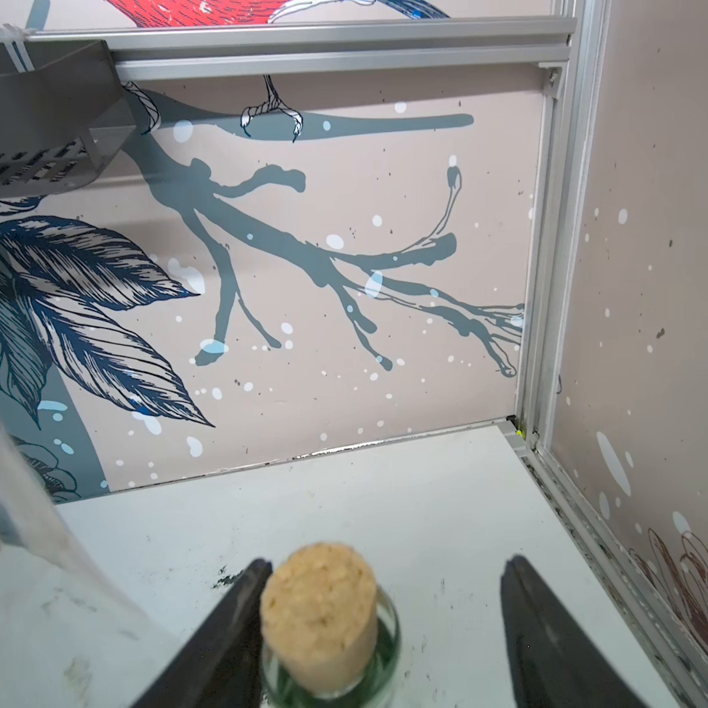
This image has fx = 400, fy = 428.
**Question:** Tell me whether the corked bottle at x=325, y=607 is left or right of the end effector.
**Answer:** left

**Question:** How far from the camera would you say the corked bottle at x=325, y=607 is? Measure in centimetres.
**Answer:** roughly 8 centimeters

